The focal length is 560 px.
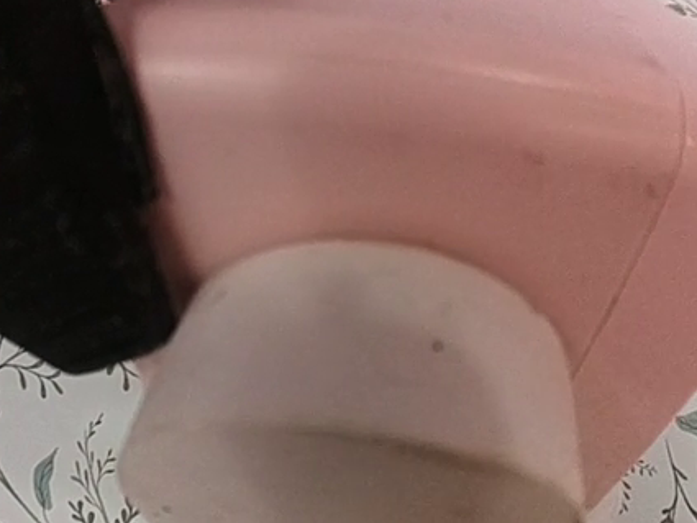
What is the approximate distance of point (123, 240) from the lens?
1.40 inches

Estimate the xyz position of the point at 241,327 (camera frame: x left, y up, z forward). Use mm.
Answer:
(7, -4, 36)

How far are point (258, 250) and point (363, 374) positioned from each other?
13 mm

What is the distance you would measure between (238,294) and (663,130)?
31mm

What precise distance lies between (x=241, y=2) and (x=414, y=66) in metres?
0.013

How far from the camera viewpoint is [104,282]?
0.038 metres

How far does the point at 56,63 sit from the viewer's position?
0.029 m

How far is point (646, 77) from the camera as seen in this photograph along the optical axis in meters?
0.034

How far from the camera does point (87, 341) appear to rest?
43mm

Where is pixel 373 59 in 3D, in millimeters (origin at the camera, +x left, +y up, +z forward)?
(-2, 12, 33)

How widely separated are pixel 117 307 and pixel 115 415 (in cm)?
21.8

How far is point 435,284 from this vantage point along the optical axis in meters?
0.037

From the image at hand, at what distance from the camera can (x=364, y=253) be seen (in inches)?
1.50

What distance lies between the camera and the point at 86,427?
0.738 feet

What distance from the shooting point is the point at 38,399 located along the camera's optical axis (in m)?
0.226

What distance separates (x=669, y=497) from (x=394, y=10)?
29.6cm

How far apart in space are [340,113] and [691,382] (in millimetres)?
42

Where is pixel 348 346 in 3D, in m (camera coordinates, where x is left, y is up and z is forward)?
(0.000, -0.005, 0.034)
